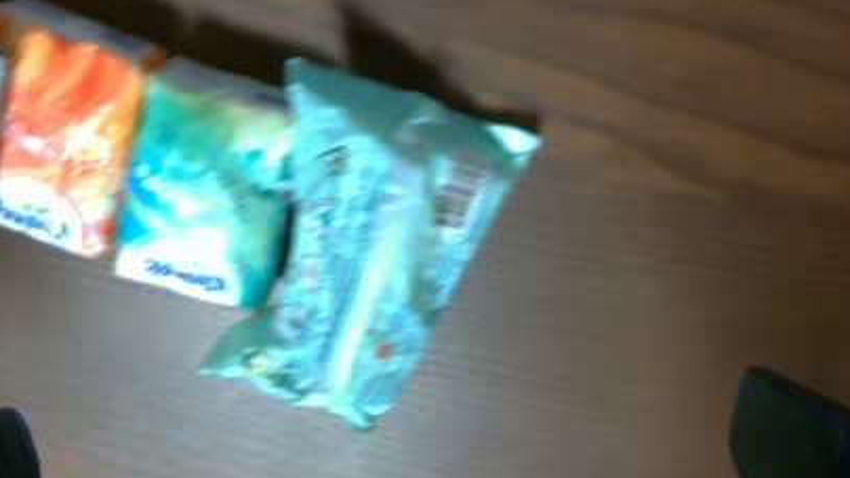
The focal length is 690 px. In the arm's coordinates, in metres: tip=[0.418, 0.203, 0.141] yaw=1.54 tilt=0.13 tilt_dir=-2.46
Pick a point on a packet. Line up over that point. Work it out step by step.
Packet: pixel (407, 169)
Spot straight below the gripper: (397, 193)
Gap right in the picture: about 0.002 m
Gap up in the picture: about 0.007 m
Picture right, in the arm's axes = (cos(yaw), sin(yaw)) = (cos(1.54), sin(1.54)) = (0.031, 1.000)
Picture up, in the arm's axes = (-sin(yaw), cos(yaw)) = (-1.000, 0.031)
Move = gap right * picture right + gap up * picture up = 0.002 * (0.031, 1.000) + 0.007 * (-1.000, 0.031) = (-0.007, 0.002) m
Goal = tip + move = (0.418, 0.203) + (-0.007, 0.002) = (0.411, 0.205) m
Length of the move = sqrt((-0.007)^2 + 0.002^2) = 0.007 m
Lined up before the move (within 0.02 m)? 0.007 < 0.02, so yes
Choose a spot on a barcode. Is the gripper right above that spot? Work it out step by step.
Barcode: pixel (459, 192)
Spot straight below the gripper: (397, 193)
Gap right in the picture: about 0.019 m
Gap up in the picture: about -0.003 m
Picture right, in the arm's axes = (cos(yaw), sin(yaw)) = (cos(1.54), sin(1.54)) = (0.031, 1.000)
Picture up, in the arm's axes = (-sin(yaw), cos(yaw)) = (-1.000, 0.031)
Move = gap right * picture right + gap up * picture up = 0.019 * (0.031, 1.000) + (-0.003) * (-1.000, 0.031) = (0.004, 0.019) m
Goal = tip + move = (0.418, 0.203) + (0.004, 0.019) = (0.422, 0.222) m
Length of the move = sqrt(0.004^2 + 0.019^2) = 0.019 m
Lined up (within 0.02 m)? 0.019 < 0.02, so yes
